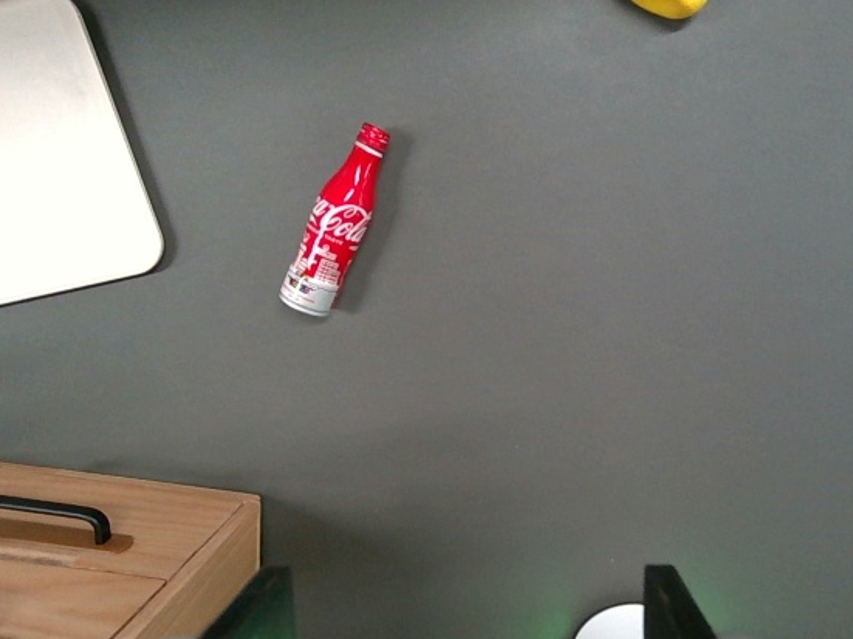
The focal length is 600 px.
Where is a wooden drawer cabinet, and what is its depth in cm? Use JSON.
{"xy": [106, 571], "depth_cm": 52.4}
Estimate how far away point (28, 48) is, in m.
0.563
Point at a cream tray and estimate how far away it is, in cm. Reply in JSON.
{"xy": [61, 153], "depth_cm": 58.7}
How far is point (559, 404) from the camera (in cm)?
65.3
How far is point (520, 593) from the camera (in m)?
0.716
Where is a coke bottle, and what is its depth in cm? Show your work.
Location: (333, 226)
Opposite edges: (301, 313), (377, 127)
Size in the image = sqrt((377 - 301)^2 + (313 - 127)^2) = 201 px
Physical size ≈ 19.0 cm
Distance = focal length * physical size / size in the image = 600 * 19.0 / 201 = 56.7 cm
